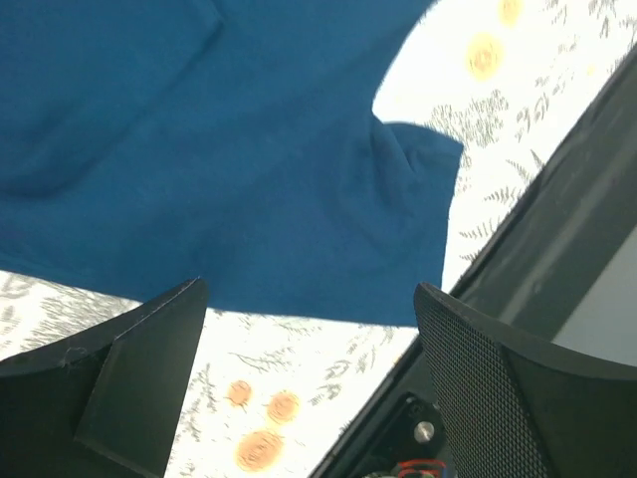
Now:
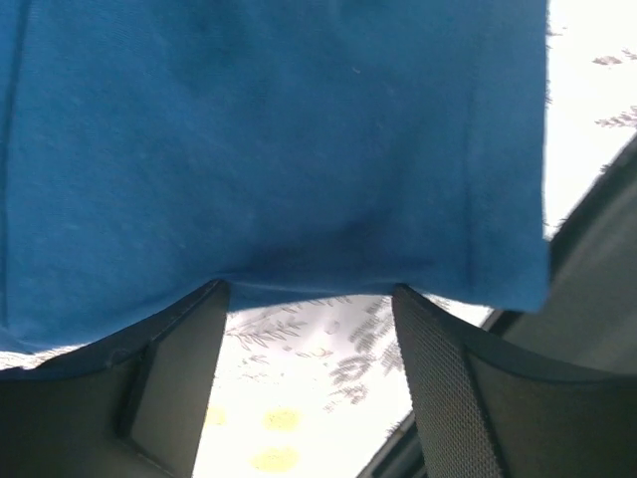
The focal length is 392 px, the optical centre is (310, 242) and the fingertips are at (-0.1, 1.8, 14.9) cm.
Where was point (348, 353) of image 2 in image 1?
[340, 355]
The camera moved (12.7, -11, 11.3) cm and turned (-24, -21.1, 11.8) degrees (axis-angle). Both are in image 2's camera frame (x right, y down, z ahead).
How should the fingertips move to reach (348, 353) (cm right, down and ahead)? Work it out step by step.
Match in image 1: (340, 355)
Lens distortion: small
Corrected for the turn = (340, 355) rotated by (24, 21.1, -11.8) degrees = (502, 164)
Disparity in y = 164 - 353 = -189 px
Pixels from centre = 164 - 242 = -78 px
Depth = (focal length * move down - pixels from centre * move ahead) / disparity = (392 * (-11) - (-78) * 11.3) / (-189) = (-4312 - (-881.4)) / (-189) = -3430.6 / (-189) = 18.2 cm
Right of the camera = (x - centre x) * depth / focal length = (348 - 310) * 18.2 / 392 = 1.8 cm
Down from the camera = (y - centre y) * depth / focal length = (353 - 242) * 18.2 / 392 = 5.2 cm
From the fingertips = (right, down, depth) - fingertips = (1.8, 5.2, 18.2) - (-0.1, 1.8, 14.9) = (1.9, 3.4, 3.3) cm
Between the fingers? no
